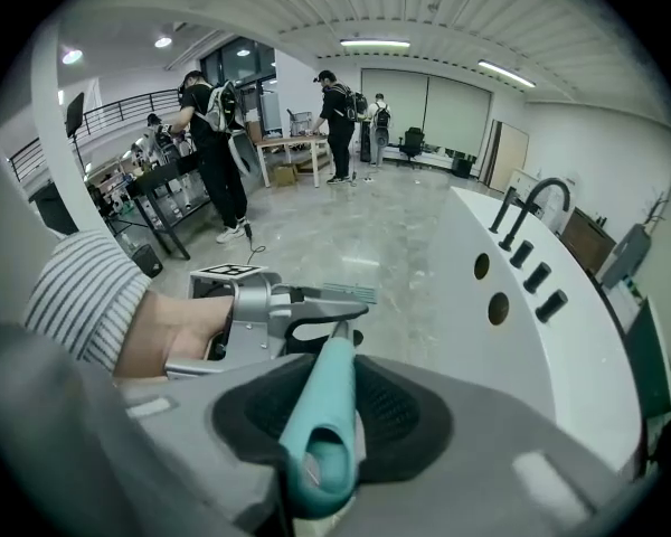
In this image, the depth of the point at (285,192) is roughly 2.3 metres.
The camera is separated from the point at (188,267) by 1.2 metres.
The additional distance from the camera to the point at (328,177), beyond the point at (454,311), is 2.2 metres.
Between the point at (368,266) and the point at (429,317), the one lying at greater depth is the point at (368,266).
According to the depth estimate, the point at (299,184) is 2.6 metres from the camera.
